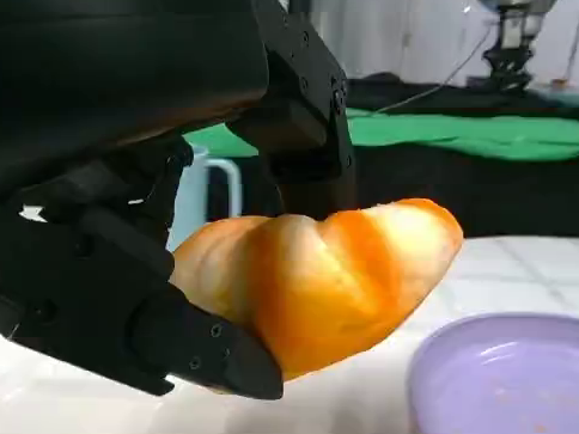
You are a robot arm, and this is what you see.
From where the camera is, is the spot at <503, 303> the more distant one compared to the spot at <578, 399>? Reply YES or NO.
YES
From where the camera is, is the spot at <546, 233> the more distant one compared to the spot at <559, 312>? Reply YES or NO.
YES
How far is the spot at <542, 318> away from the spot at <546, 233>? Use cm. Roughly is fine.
Approx. 27 cm
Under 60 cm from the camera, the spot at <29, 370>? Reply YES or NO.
YES
